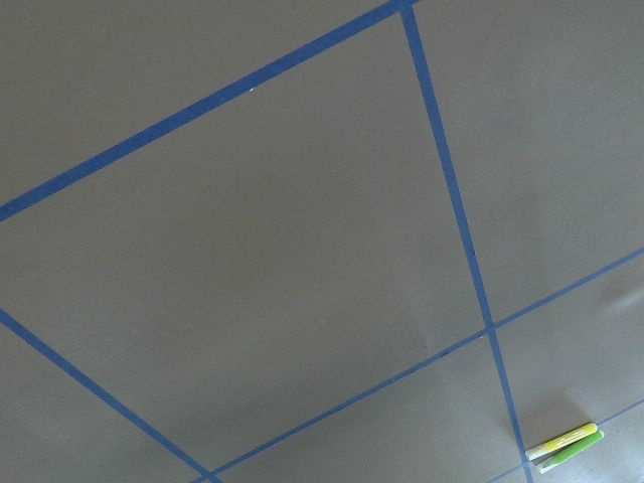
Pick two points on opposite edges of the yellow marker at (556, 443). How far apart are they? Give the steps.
Physical size ≈ 12.7 cm
Edge pixels: (528, 456), (596, 426)
Size in the image = sqrt((596 - 528)^2 + (456 - 426)^2) = 74 px
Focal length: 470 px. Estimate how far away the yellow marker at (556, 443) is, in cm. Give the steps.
Depth = focal length * physical size / size in the image = 470 * 12.7 / 74 = 80.7 cm
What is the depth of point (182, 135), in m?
0.349
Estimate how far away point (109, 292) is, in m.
0.404
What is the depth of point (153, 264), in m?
0.400
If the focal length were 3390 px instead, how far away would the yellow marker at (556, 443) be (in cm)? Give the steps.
Depth = focal length * physical size / size in the image = 3390 * 12.7 / 74 = 581.8 cm
